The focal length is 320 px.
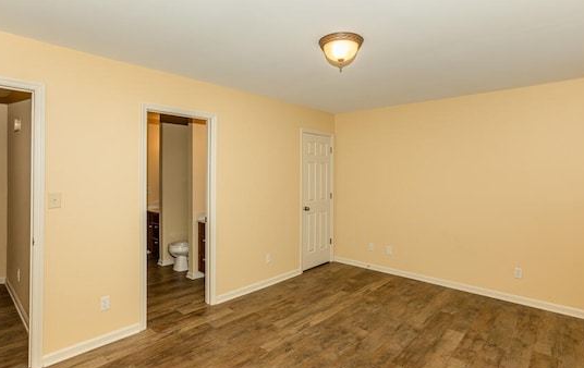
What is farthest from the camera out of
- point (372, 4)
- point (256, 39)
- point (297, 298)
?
point (297, 298)

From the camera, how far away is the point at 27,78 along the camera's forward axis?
229 cm

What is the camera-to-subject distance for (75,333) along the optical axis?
8.33 feet

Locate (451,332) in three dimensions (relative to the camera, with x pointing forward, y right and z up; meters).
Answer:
(3.00, 1.47, -1.37)

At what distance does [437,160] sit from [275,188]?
2.18 metres

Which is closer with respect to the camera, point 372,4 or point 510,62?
point 372,4

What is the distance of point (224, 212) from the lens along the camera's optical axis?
12.1ft

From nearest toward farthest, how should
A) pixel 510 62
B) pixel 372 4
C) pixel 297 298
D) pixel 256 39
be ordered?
pixel 372 4 < pixel 256 39 < pixel 510 62 < pixel 297 298

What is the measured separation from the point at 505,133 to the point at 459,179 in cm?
72

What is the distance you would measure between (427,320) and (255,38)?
120 inches

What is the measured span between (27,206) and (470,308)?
4552 mm

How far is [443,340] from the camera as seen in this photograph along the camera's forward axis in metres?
2.85

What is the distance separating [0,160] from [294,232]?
160 inches

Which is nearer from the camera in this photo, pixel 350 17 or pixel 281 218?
pixel 350 17

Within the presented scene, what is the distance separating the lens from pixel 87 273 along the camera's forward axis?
2.61 m

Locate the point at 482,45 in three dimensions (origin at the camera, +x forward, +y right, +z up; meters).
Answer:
(2.45, 1.43, 1.05)

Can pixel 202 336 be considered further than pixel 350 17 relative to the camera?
Yes

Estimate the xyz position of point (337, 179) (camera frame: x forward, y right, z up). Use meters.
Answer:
(5.34, 0.75, 0.08)

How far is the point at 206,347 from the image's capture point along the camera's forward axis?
8.77ft

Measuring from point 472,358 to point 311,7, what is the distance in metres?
2.84

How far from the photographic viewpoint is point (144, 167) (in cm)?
294

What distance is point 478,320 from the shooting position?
3.25 m

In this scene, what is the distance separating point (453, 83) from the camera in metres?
3.47
